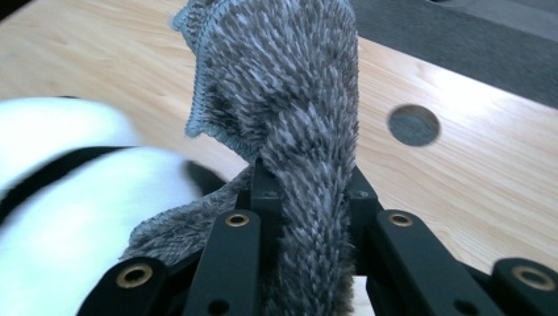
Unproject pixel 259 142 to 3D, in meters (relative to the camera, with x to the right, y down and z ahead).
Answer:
(-0.006, -0.005, 0.092)

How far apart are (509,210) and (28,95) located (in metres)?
0.51

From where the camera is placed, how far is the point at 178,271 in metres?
0.06

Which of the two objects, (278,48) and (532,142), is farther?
(532,142)

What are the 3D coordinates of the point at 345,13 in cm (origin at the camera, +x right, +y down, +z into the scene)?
(2.0, -4.3, 8.5)

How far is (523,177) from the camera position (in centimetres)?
24.6

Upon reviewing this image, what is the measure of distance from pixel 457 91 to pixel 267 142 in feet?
0.94

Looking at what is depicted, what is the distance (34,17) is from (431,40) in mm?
1295

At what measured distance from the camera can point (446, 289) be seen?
0.05 metres

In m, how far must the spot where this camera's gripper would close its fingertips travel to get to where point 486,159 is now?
0.23

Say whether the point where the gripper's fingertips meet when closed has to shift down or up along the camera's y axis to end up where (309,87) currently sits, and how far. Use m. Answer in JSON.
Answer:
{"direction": "up", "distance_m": 0.027}

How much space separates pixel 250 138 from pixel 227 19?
0.04m

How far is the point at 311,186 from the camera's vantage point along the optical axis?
0.08 metres

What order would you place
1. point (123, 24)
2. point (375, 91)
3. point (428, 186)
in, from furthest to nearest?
point (123, 24), point (375, 91), point (428, 186)

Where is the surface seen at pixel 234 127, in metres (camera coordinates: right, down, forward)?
(-0.016, -0.011, 0.103)

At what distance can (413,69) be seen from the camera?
30.9cm

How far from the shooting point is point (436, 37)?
3.917 ft

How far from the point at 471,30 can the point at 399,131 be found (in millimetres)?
1262

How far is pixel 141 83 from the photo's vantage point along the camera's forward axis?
0.33 metres

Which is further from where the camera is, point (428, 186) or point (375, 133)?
point (375, 133)

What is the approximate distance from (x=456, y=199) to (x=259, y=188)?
226mm

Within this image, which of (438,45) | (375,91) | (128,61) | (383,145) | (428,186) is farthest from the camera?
(438,45)

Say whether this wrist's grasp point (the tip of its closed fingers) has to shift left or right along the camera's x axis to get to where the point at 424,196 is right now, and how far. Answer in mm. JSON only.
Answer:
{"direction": "right", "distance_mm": 117}

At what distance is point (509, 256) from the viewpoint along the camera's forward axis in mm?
219

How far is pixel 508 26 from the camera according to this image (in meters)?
1.19

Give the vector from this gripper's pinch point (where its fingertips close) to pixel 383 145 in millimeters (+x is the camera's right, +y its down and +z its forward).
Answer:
(91, -18, 159)

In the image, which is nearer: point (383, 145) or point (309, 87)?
point (309, 87)
